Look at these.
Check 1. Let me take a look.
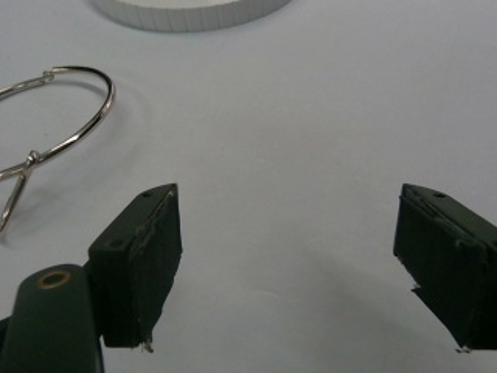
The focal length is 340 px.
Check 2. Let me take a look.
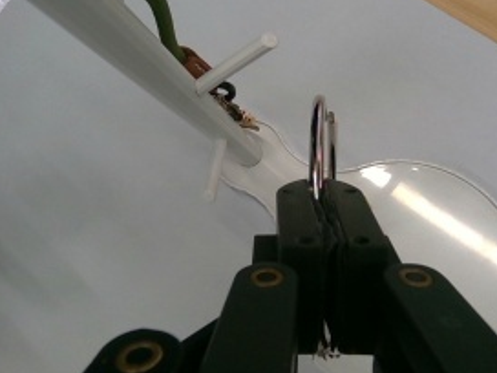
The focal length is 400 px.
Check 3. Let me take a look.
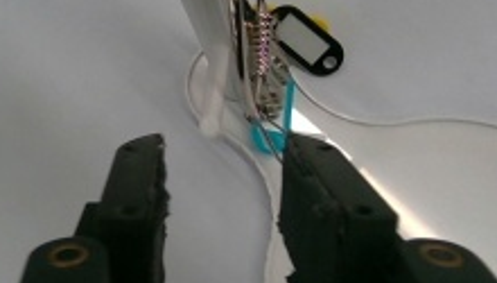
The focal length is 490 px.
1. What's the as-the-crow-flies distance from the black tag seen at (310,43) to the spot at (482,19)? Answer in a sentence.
distance from the black tag seen at (310,43) to the spot at (482,19) is roughly 8.8 centimetres
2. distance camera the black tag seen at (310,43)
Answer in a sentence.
The z-distance from the camera to the black tag seen at (310,43) is 28.1 centimetres.
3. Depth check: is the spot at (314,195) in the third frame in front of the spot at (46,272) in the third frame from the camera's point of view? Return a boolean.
False
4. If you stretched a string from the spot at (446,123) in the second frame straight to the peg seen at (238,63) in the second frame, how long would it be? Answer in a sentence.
The distance separating the spot at (446,123) in the second frame and the peg seen at (238,63) in the second frame is roughly 19.2 centimetres.
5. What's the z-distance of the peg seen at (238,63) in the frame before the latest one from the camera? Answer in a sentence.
From the lens, the peg seen at (238,63) in the frame before the latest one is about 17.0 centimetres away.
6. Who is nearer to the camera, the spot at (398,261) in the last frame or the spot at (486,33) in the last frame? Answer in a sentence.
Measured from the camera, the closer of the spot at (398,261) in the last frame and the spot at (486,33) in the last frame is the spot at (398,261) in the last frame.
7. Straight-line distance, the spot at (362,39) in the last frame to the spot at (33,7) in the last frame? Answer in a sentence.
The distance of the spot at (362,39) in the last frame from the spot at (33,7) in the last frame is about 20.6 centimetres.
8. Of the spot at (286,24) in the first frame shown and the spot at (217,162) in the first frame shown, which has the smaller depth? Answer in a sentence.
Of the spot at (286,24) in the first frame shown and the spot at (217,162) in the first frame shown, the shallower in depth is the spot at (217,162) in the first frame shown.
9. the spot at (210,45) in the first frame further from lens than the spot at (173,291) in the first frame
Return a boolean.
True
